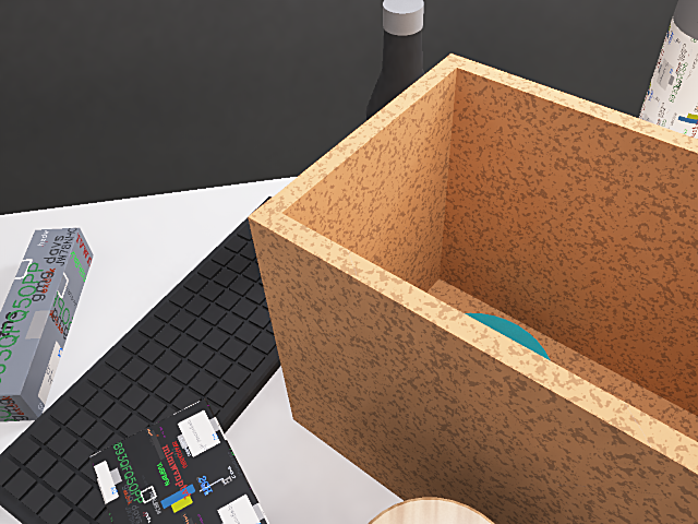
pixel <441, 370>/the box at pixel <39, 319> farther from lens: the box at pixel <39, 319>
estimated depth of pixel <494, 352>: 11.2 inches
estimated depth of pixel <280, 389>: 20.9 inches
deeper of pixel <145, 202> and pixel <326, 423>: pixel <145, 202>
nearest to cam (pixel <195, 414>|pixel <207, 386>): pixel <195, 414>
